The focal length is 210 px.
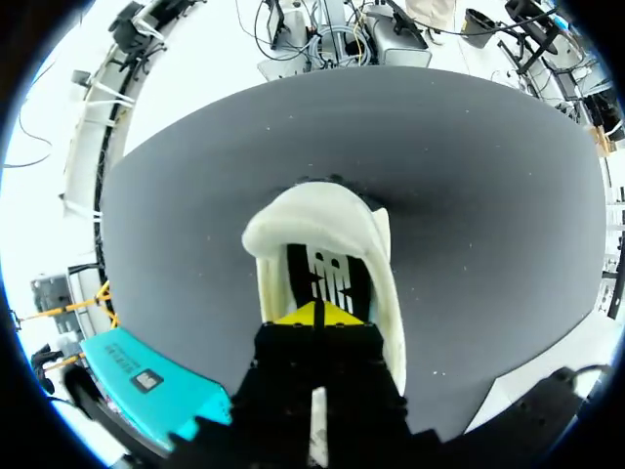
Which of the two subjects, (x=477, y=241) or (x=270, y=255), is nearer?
(x=270, y=255)

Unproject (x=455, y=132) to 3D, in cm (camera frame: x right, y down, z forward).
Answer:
(13.9, -9.8, 15.5)

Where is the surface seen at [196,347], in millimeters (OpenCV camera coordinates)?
(-178, 174, 231)

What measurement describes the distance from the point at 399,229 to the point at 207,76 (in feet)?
5.431

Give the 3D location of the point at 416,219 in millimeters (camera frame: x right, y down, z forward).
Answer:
(89, -10, 168)

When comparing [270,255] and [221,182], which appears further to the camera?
[221,182]

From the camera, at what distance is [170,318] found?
240 mm

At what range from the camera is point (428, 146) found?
16.2 cm

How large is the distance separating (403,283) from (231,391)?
11.60 inches

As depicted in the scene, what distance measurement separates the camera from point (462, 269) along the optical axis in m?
0.160

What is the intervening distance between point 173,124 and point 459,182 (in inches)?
14.98

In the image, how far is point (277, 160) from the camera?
7.56 inches

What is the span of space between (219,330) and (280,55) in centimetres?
96.2

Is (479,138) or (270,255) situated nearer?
(270,255)

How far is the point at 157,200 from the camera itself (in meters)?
0.234

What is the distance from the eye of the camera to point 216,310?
0.216m

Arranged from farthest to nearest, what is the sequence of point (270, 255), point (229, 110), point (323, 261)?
point (229, 110), point (323, 261), point (270, 255)

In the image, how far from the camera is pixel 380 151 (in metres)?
0.172

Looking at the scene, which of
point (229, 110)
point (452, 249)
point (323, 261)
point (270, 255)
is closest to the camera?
point (270, 255)

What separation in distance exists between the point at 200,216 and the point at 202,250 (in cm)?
4.0

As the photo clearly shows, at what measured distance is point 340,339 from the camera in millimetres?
70

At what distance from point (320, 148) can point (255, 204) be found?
0.084 m

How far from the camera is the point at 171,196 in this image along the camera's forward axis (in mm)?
226
